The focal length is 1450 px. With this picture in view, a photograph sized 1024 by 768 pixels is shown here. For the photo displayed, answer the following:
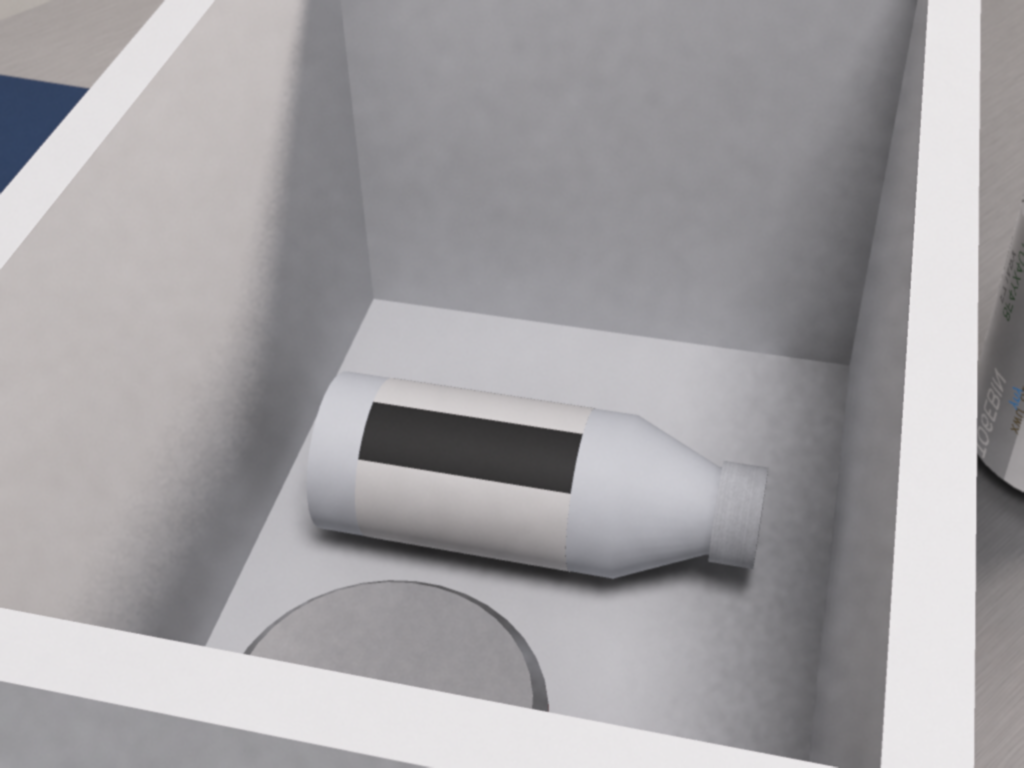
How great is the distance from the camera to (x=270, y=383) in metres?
0.446

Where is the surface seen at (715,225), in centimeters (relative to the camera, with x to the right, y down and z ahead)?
(6.8, -5.3, 48.1)

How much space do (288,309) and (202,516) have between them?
7.7 cm

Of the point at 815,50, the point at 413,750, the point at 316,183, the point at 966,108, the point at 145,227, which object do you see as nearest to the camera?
the point at 413,750

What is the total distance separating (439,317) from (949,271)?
0.275 meters

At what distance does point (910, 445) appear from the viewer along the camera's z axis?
0.246m

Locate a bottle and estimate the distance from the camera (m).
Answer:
[523, 480], 0.412 m

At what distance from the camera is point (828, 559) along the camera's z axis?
0.444 m

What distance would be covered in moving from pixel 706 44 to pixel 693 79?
0.042 feet

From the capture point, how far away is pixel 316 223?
1.528 feet

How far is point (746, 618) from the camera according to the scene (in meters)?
0.428

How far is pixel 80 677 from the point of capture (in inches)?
8.43

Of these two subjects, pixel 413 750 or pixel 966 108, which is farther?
pixel 966 108

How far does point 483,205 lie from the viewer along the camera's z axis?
499 mm

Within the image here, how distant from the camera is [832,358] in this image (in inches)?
19.99

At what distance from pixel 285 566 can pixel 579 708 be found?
0.103 metres

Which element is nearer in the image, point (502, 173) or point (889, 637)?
point (889, 637)

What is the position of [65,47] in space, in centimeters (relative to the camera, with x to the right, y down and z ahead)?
(-21.2, -16.0, 68.8)
